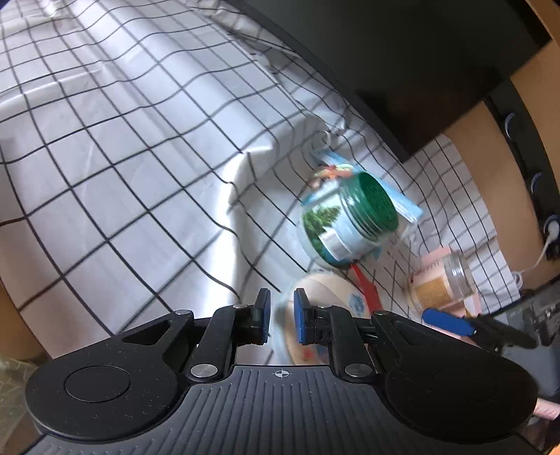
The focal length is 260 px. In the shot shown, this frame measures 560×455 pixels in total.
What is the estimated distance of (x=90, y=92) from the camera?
168 mm

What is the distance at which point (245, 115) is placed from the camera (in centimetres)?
24.7

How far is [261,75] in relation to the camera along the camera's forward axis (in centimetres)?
28.5

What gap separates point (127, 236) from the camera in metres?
0.153

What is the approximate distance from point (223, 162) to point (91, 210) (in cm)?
13.3

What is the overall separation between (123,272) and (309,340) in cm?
11.8

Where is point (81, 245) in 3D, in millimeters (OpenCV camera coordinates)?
(-123, 8, 128)

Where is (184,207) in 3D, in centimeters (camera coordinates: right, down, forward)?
(-7.4, -2.0, 19.3)

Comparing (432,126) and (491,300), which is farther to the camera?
(491,300)

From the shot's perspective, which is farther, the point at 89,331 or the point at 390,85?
the point at 390,85

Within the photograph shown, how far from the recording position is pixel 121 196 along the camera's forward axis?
16.1 centimetres

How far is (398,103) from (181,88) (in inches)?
11.85

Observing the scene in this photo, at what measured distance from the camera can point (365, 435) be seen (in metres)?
0.038

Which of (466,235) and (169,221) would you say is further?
(466,235)

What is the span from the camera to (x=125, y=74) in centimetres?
20.3

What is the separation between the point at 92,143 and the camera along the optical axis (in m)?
0.157

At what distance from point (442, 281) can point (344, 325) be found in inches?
12.23
